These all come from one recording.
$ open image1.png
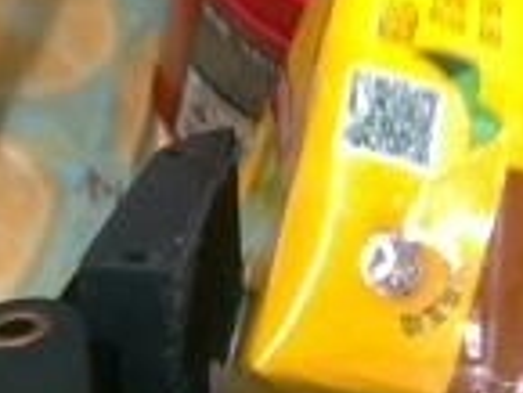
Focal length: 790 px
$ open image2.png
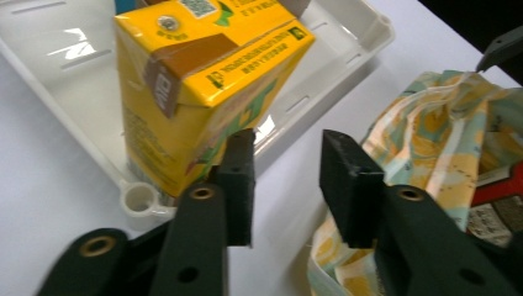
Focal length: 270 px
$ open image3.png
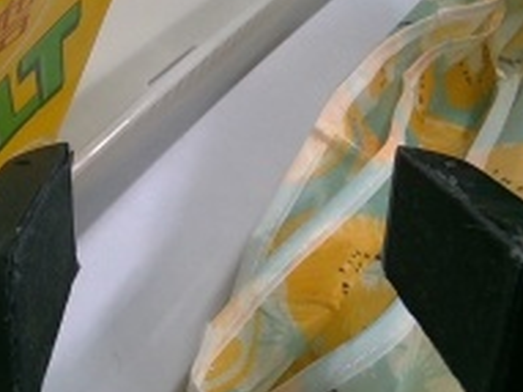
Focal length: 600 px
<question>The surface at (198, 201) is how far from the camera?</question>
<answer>About 220mm.</answer>
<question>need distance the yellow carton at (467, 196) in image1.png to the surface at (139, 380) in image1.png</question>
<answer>approx 36mm</answer>
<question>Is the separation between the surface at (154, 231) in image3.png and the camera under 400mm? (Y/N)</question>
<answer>Y.</answer>
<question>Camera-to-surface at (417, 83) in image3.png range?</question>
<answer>The camera is 238mm from the surface at (417, 83) in image3.png.</answer>
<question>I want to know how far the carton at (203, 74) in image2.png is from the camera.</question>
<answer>Around 80mm.</answer>
